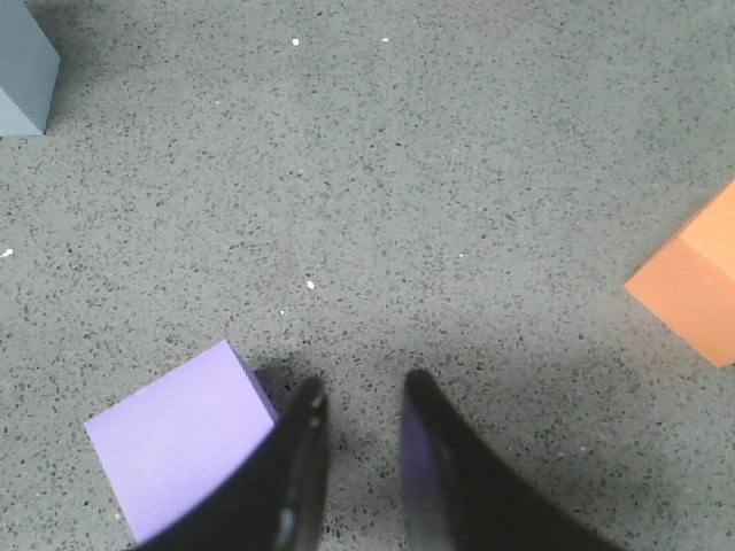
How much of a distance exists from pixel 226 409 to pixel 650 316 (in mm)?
218

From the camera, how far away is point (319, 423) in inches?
3.72

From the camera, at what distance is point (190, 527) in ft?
0.217

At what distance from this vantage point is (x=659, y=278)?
0.898 feet

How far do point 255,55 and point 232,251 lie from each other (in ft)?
0.452

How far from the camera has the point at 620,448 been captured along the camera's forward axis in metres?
0.270

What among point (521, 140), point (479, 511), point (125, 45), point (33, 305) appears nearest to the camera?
point (479, 511)

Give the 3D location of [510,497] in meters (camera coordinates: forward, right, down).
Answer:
(0.072, 0.019, 0.030)

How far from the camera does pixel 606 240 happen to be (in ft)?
1.026

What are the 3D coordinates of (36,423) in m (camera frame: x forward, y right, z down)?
(0.275, -0.158, 0.077)

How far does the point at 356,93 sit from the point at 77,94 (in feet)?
0.564

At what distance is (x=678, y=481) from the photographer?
264 mm

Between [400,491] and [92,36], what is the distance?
33.6cm

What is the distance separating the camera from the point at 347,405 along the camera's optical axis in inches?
10.93

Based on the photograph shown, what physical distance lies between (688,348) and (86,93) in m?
0.372

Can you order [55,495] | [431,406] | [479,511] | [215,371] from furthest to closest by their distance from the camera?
[55,495] → [215,371] → [431,406] → [479,511]

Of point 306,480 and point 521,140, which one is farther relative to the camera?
point 521,140

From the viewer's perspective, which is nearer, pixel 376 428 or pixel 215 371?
pixel 215 371

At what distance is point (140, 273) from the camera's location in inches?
12.01

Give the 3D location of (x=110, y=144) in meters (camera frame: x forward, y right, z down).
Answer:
(0.338, -0.150, -0.070)

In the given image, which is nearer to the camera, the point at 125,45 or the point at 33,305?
the point at 33,305

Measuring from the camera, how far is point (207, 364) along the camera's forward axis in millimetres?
225

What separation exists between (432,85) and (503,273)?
13.1cm
